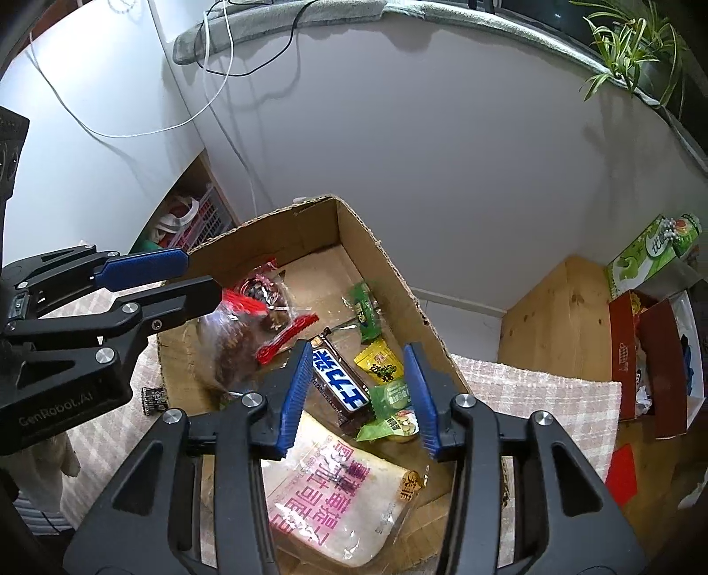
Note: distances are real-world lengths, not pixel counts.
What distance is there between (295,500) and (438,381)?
0.345 ft

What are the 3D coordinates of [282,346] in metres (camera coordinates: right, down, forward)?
(-0.052, 0.048, 0.188)

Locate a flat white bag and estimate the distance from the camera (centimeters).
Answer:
(336, 496), 11.7 centimeters

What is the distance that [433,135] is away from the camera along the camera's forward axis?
40.9 centimetres

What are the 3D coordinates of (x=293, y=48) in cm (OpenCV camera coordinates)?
(-10.1, -37.5, 31.6)

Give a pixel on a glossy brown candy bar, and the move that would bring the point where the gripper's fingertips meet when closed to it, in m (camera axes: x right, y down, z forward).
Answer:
(339,381), offset (-0.012, 0.033, 0.048)

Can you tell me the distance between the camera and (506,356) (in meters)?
0.763

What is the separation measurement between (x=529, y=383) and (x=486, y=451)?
0.600 feet

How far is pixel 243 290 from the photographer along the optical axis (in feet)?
0.637

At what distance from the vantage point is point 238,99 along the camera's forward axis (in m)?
0.426

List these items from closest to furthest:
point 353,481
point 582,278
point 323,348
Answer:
1. point 353,481
2. point 323,348
3. point 582,278

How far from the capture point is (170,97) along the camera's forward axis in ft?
1.273

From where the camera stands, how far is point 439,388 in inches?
3.36

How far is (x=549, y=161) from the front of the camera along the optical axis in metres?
0.357

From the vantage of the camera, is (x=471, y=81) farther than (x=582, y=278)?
No

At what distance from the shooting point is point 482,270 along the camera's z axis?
70.9 cm

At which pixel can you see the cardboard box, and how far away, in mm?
(390, 266), 174 mm

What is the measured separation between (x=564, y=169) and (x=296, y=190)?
0.596 m

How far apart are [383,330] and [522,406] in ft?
0.457

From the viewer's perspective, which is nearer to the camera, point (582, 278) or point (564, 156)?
point (564, 156)
